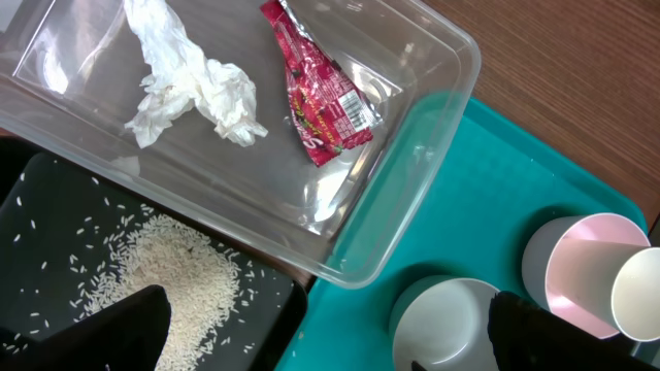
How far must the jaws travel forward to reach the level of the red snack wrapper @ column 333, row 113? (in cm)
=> Roughly 21.1 cm ahead of the tips.
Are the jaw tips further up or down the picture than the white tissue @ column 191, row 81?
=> In the picture, the jaw tips appear further down.
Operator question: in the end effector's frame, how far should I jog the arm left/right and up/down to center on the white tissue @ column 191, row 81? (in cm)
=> Aligning the claw with the white tissue @ column 191, row 81 in gripper coordinates takes 9.9 cm to the left and 3.4 cm up.
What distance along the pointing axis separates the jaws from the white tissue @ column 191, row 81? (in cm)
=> It's 17.7 cm.
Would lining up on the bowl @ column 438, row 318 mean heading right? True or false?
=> True
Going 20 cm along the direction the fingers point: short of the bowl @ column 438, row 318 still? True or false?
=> False
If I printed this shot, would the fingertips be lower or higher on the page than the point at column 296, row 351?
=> In the shot, the fingertips appear higher than the point at column 296, row 351.
